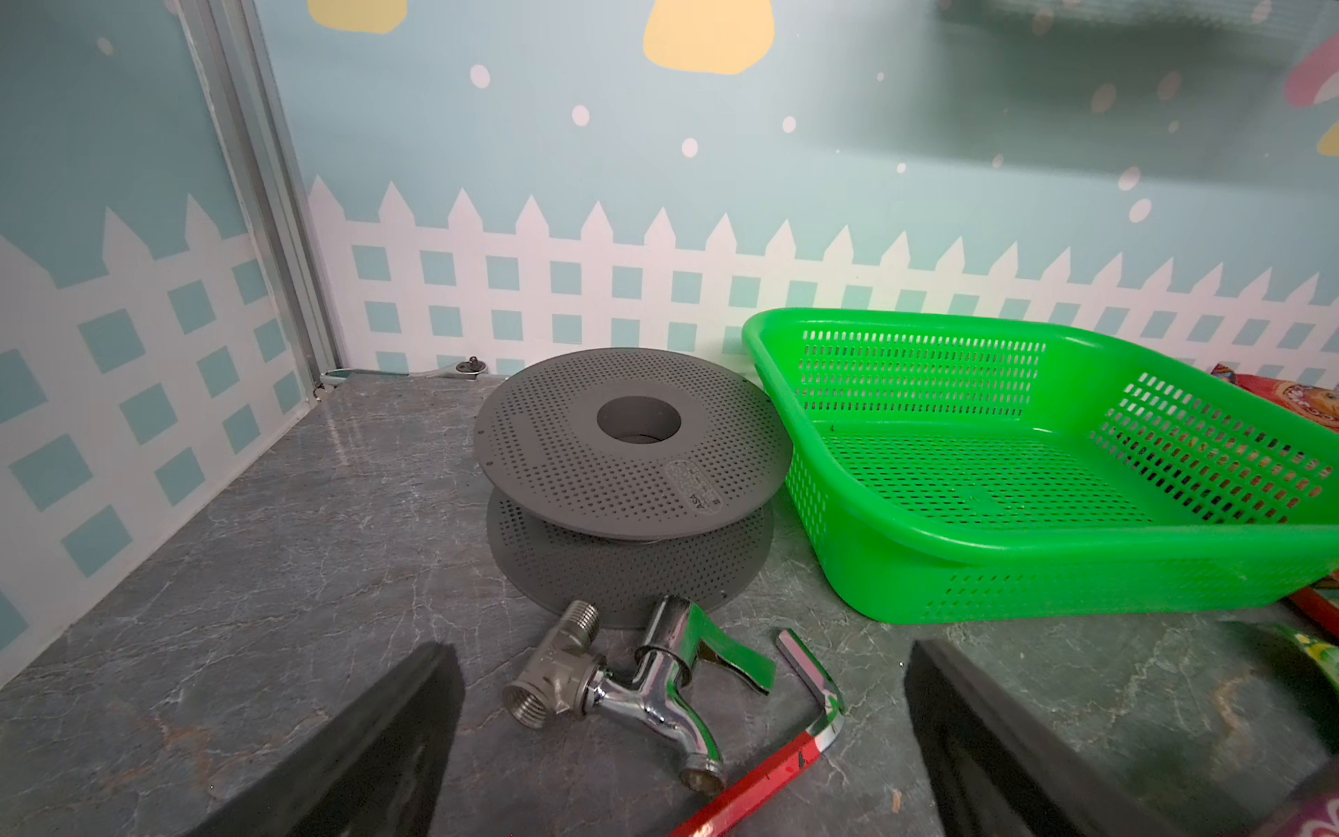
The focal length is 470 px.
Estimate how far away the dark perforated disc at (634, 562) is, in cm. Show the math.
Real size ~ 16.5 cm
Endpoints: (493, 555), (759, 569)
Size in the image = sqrt((759 - 493)**2 + (569 - 555)**2) = 266 px
Depth = focal length * real size / size in the image = 470 * 16.5 / 266 = 29.2 cm
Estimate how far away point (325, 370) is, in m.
0.476
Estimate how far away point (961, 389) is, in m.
0.460
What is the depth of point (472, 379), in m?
0.469
